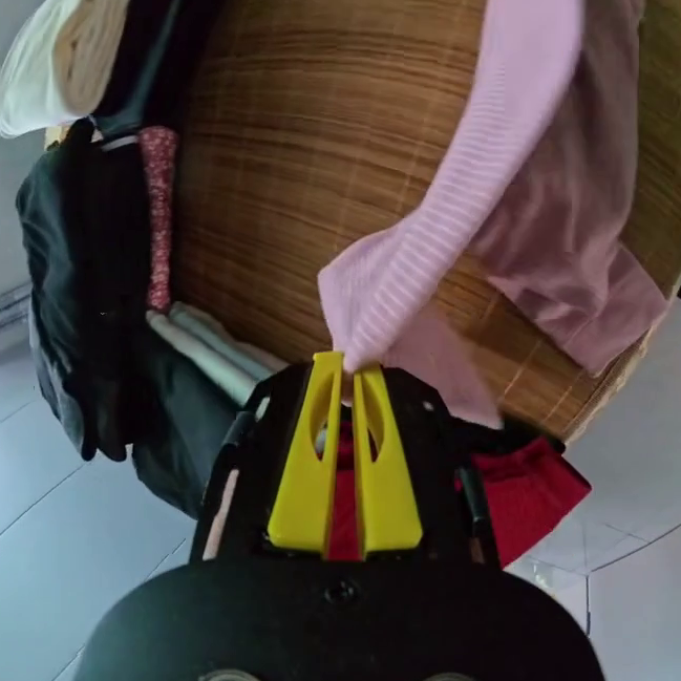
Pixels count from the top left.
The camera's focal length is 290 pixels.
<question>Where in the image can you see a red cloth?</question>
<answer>[525, 489]</answer>
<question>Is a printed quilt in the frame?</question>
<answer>nope</answer>
